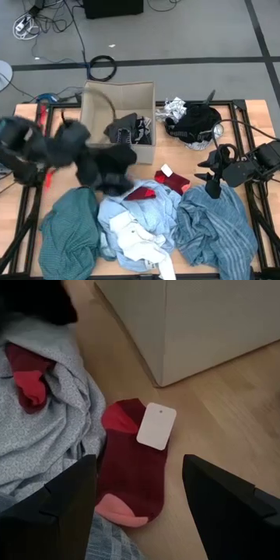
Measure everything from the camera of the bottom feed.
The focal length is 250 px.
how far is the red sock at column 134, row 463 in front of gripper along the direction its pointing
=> 146 millimetres
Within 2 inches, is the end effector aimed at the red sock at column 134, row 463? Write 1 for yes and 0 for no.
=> 0
